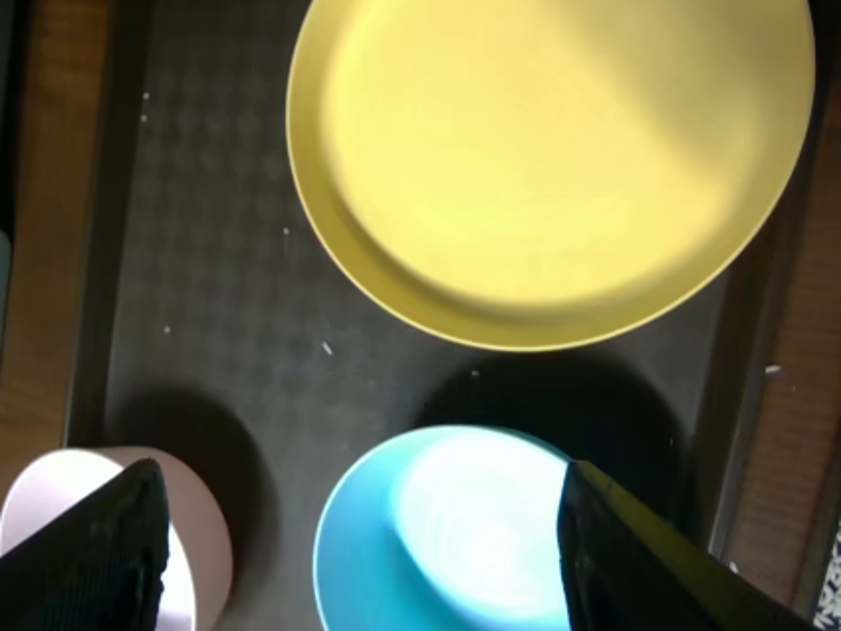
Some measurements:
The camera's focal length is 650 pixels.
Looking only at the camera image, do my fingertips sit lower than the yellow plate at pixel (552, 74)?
Yes
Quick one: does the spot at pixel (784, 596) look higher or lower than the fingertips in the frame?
Lower
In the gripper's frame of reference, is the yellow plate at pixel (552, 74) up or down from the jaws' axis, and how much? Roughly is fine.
Up by 4 cm
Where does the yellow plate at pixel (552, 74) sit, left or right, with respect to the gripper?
Right
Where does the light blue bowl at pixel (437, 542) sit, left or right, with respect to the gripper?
Right
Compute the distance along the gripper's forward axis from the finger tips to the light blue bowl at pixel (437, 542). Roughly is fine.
About 13 cm
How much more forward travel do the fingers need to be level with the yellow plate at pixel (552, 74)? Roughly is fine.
About 18 cm
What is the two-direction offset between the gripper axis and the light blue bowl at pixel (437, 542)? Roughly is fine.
Right by 3 cm / down by 14 cm
